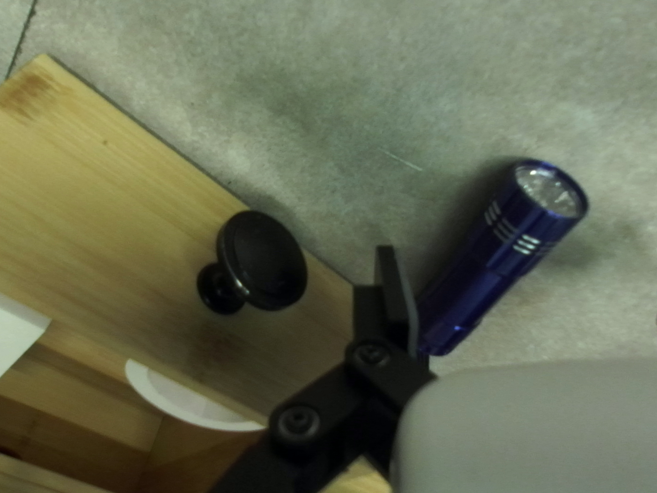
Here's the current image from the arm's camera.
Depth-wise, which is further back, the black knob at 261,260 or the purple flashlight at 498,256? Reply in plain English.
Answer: Looks like the purple flashlight.
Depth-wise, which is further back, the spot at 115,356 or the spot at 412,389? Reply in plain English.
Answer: Looks like the spot at 115,356.
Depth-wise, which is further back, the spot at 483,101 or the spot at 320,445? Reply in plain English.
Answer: Looks like the spot at 483,101.
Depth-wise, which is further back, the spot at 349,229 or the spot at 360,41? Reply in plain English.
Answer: Looks like the spot at 349,229.
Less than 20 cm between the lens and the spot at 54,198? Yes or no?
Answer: Yes.
